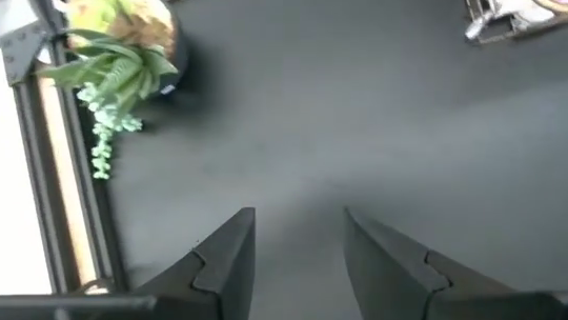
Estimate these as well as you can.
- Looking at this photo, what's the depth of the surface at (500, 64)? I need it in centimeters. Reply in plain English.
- It's 30.7 cm away.
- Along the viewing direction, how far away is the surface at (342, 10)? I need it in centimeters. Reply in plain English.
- The depth is 33.6 cm.
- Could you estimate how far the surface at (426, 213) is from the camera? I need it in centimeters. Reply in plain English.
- It's roughly 30.4 cm from the lens.
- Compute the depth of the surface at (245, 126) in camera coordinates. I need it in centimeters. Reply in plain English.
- Its depth is about 33.8 cm.
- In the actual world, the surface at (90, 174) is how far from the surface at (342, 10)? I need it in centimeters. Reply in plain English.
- I get 29.9 cm.
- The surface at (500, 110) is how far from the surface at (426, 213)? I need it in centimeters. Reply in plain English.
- ~11.0 cm
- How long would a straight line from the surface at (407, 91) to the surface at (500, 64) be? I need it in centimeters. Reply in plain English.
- Straight line: 8.1 cm.
